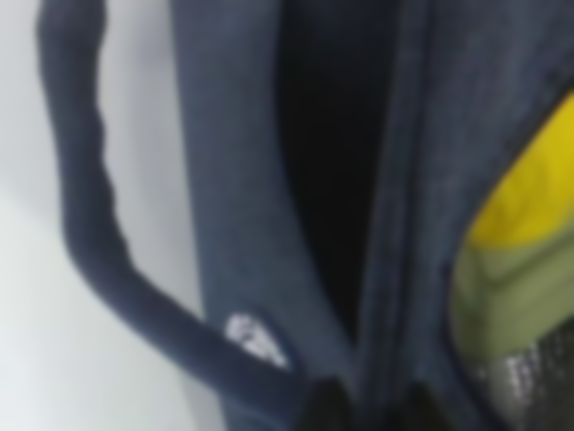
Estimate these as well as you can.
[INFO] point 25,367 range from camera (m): 0.226
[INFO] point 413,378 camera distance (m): 0.107
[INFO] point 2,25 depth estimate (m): 0.239
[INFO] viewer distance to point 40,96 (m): 0.239
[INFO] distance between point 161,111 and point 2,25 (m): 0.053
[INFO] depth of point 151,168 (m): 0.250
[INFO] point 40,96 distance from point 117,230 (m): 0.048
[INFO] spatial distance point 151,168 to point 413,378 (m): 0.161
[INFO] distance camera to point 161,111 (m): 0.254
